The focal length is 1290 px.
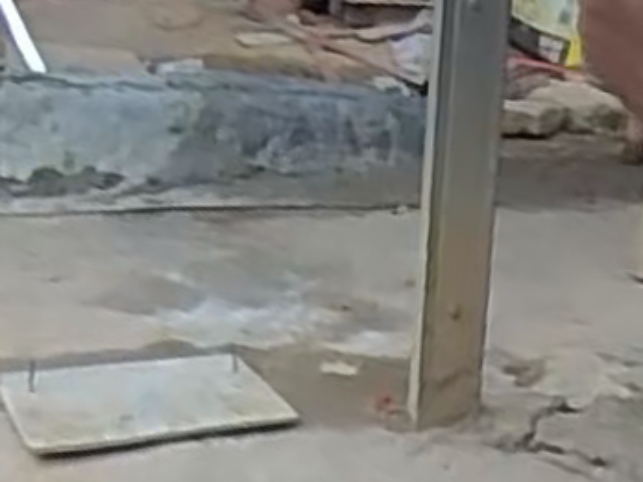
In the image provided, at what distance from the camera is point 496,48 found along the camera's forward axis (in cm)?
144.2

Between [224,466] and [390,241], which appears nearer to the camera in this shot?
[224,466]

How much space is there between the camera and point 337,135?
285.5 cm

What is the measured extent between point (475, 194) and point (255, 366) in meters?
0.40

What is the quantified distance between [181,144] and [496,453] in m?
1.44

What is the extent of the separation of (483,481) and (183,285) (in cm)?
75.3

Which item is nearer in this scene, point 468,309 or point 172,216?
point 468,309

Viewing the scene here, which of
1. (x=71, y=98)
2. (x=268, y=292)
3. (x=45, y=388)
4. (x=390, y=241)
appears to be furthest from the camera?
(x=71, y=98)

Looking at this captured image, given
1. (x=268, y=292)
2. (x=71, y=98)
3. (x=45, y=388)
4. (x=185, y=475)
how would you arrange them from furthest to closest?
(x=71, y=98) > (x=268, y=292) > (x=45, y=388) > (x=185, y=475)

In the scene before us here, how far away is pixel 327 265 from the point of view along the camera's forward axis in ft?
7.47

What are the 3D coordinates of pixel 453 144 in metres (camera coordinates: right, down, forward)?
(0.148, -0.108, 1.459)

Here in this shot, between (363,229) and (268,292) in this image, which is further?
(363,229)

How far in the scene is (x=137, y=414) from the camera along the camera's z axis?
1483mm

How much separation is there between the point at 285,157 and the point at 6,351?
1.20 m

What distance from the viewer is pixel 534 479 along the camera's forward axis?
56.16 inches

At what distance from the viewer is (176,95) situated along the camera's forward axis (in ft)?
9.41

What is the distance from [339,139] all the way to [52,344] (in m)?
1.23

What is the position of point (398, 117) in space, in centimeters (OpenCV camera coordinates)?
(17.0, -27.5, 288.5)

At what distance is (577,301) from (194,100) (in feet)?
3.15

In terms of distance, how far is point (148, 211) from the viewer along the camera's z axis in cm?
251.6

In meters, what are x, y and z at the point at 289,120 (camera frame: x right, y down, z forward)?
(-0.072, -0.268, 2.882)

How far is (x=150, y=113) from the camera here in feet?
9.21

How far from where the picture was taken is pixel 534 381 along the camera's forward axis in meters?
1.68
